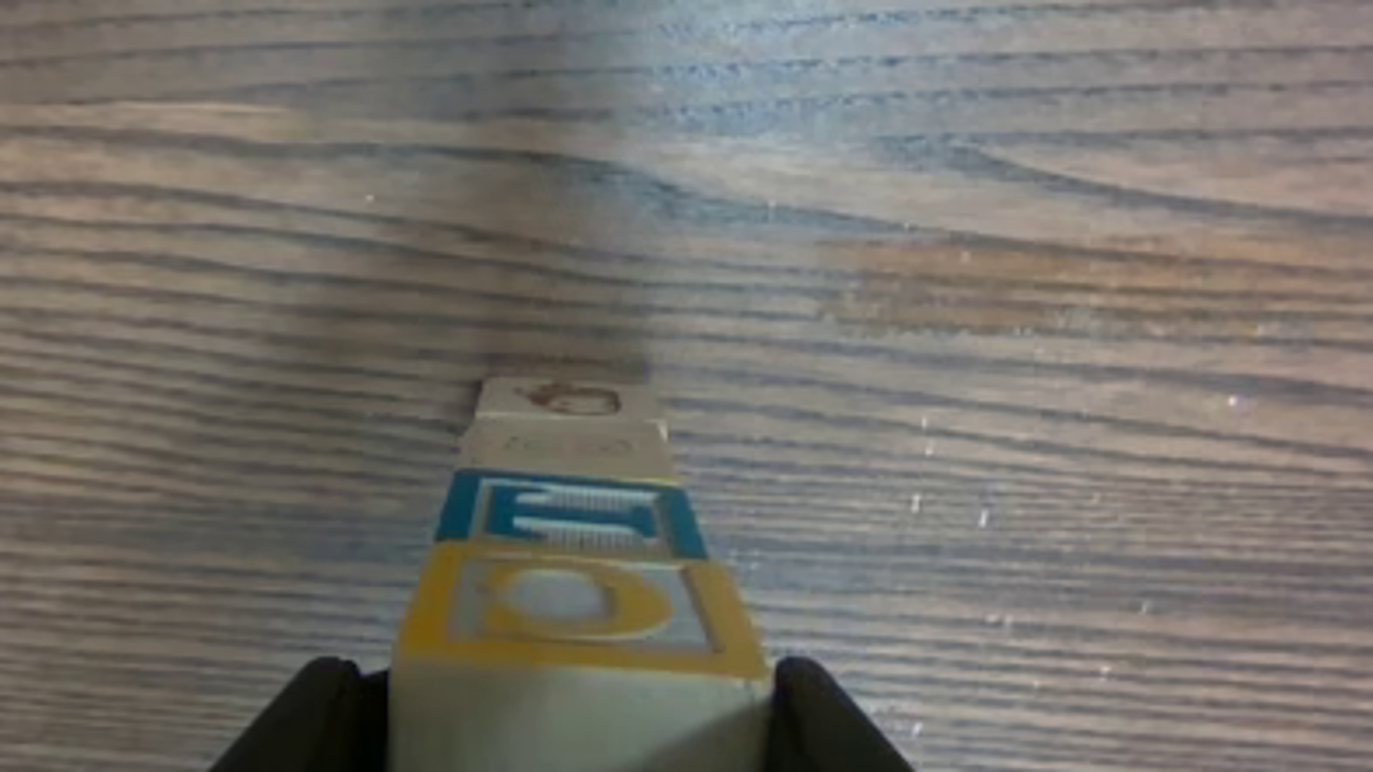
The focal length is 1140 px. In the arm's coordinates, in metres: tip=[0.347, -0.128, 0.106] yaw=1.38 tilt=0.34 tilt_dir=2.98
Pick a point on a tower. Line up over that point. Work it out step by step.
Tower: pixel (567, 613)
Where the gripper would land: (524, 725)
Offset right in the image ≈ 0.003 m
Offset up in the image ≈ 0.011 m
Image right, in the arm's axes = (cos(yaw), sin(yaw)) = (cos(1.38), sin(1.38)) = (0.190, 0.982)
Image up, in the arm's axes = (-sin(yaw), cos(yaw)) = (-0.982, 0.190)
Move = offset right × image right + offset up × image up = 0.003 × (0.190, 0.982) + 0.011 × (-0.982, 0.190) = (-0.010, 0.005) m
Goal = tip + move = (0.347, -0.128) + (-0.010, 0.005) = (0.337, -0.123) m
Distance to move = √((-0.010)² + 0.005²) = 0.011 m
Lined up before the move (within 0.02 m)? 0.011 < 0.02, so yes
